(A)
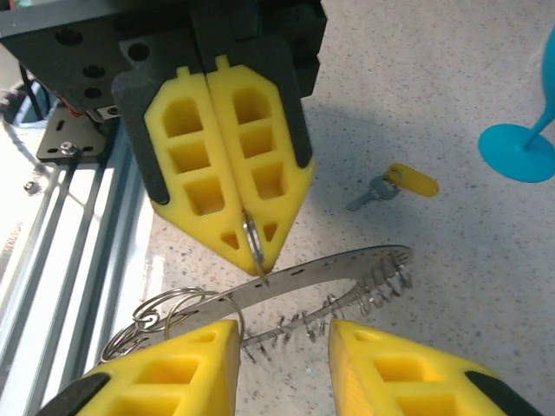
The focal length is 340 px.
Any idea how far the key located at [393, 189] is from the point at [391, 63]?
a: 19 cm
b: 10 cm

a

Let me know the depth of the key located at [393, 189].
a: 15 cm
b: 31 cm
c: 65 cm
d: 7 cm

b

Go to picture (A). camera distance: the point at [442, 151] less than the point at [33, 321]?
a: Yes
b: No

b

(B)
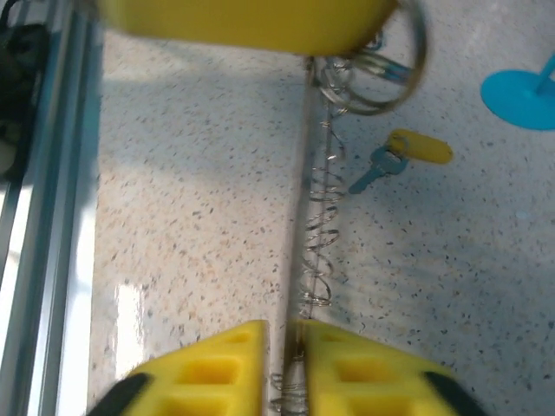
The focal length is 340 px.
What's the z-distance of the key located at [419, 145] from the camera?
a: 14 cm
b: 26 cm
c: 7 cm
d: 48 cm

b

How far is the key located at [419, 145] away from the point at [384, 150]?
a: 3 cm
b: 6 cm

a

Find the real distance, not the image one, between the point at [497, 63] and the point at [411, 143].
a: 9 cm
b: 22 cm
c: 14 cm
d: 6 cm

c

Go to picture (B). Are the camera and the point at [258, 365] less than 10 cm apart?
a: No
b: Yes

b

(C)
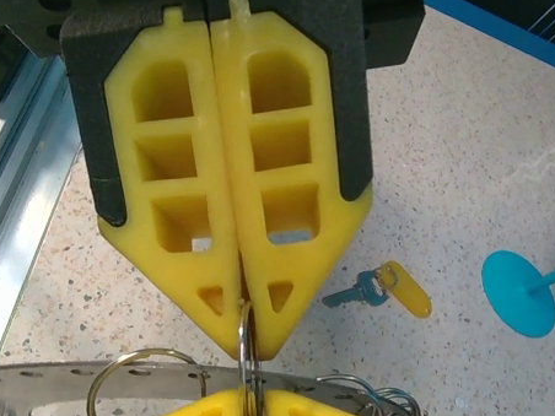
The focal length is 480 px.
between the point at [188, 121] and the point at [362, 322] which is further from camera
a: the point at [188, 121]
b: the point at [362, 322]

b

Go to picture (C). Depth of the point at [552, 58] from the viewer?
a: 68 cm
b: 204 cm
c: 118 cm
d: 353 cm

a

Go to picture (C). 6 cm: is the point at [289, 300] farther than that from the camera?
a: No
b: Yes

b

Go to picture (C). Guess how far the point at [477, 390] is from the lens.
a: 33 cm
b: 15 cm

a

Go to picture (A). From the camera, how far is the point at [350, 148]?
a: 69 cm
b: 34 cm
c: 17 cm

b

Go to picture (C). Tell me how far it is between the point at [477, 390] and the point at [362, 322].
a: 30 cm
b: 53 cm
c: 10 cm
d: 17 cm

c

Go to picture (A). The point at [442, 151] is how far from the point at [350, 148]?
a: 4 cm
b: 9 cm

b

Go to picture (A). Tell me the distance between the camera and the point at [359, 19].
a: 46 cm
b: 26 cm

a

